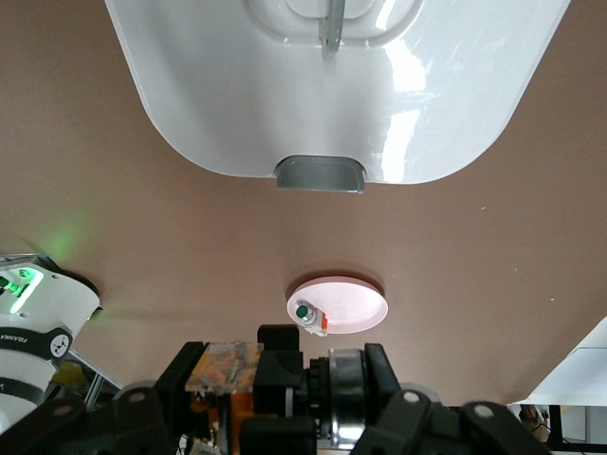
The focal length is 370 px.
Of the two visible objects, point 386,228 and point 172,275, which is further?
point 172,275

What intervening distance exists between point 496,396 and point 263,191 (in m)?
0.94

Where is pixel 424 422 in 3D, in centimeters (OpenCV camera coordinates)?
(3.3, 5.3, 10.1)

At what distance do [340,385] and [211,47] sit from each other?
18.2 cm

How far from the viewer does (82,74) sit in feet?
1.22

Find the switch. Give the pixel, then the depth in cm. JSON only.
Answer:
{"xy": [229, 373], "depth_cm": 13.1}

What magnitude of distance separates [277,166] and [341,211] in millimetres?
253

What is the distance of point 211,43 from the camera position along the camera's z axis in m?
0.20

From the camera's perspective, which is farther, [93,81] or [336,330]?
[336,330]

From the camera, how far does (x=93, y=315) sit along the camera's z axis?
76.7 centimetres

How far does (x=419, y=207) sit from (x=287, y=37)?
34.1 cm

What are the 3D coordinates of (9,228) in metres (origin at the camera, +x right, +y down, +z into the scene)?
(-0.461, -0.004, 0.566)

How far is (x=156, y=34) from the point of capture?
0.642 ft

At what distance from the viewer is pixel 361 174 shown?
0.848 feet

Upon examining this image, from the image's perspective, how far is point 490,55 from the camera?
0.641ft

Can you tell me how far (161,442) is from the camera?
0.09 metres

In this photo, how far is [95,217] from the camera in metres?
0.54

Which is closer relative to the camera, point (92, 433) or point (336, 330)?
point (92, 433)
